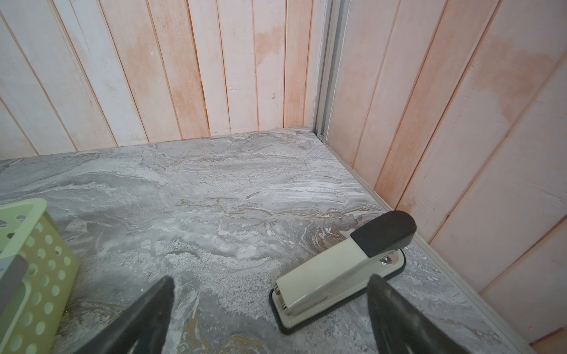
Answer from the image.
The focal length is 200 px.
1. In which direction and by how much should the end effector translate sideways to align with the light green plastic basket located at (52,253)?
Left 0.199 meters.
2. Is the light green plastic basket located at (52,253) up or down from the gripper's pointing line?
Down.
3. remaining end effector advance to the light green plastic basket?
0.072 meters.
